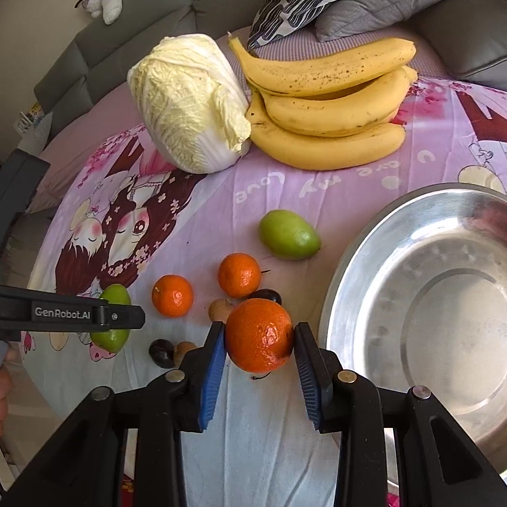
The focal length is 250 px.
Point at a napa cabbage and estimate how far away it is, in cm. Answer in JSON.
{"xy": [187, 103], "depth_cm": 18.0}
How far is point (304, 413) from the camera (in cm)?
16.1
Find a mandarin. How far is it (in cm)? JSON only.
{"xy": [259, 335], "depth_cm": 10.9}
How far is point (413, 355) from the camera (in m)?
0.15
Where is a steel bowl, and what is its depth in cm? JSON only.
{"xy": [454, 322], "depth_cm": 14.6}
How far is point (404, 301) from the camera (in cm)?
16.9
